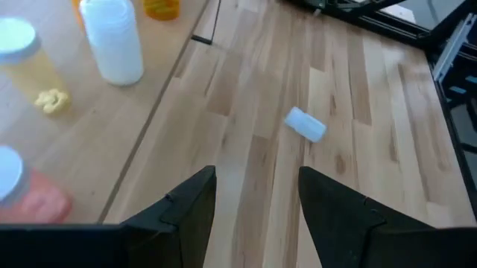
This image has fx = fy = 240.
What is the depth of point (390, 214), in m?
0.064
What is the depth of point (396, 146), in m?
0.442
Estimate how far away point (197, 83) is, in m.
0.402
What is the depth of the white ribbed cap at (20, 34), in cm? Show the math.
Physical size ~ 2.4 cm
Endpoints: (20, 18), (20, 62)
Apparent size = 62 - 18 = 44 px
Distance = focal length * physical size / apparent size = 240 * 2.4 / 44 = 13.1 cm
